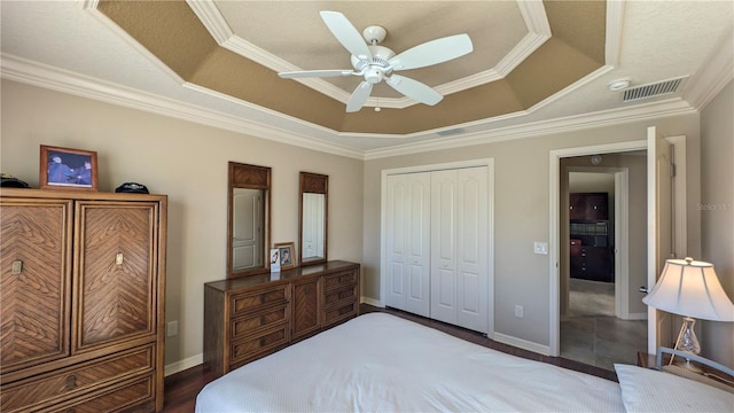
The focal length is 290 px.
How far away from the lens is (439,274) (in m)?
3.82

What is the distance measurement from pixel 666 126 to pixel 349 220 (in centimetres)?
353

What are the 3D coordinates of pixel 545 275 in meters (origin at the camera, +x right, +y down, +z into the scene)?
(1.85, 0.72, 3.02)

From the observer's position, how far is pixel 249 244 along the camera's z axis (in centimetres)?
317

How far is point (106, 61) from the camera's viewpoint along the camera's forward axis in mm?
1917

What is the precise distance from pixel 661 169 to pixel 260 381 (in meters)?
2.93

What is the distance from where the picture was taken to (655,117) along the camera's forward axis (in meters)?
2.52

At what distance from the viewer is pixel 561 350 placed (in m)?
3.06

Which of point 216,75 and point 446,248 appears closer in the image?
point 216,75

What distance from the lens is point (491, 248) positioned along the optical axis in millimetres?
3391

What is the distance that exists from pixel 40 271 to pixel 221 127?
1.76 meters

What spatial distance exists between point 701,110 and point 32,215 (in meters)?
4.69

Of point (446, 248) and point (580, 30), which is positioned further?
point (446, 248)

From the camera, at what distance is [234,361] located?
256 cm

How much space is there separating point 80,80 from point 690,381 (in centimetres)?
395

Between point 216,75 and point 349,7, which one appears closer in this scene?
point 349,7

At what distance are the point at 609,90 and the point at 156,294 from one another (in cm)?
369

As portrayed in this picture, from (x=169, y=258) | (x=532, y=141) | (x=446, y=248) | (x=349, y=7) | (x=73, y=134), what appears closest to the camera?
(x=349, y=7)

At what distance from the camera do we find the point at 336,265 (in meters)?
3.78

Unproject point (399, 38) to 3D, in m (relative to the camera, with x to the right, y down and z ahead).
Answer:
(0.23, -1.16, 2.01)

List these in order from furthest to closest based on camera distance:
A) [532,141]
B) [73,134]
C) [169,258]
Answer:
1. [532,141]
2. [169,258]
3. [73,134]

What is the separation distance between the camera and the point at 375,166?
4512mm

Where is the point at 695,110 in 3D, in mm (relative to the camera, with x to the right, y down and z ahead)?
(2691, -784, 2385)
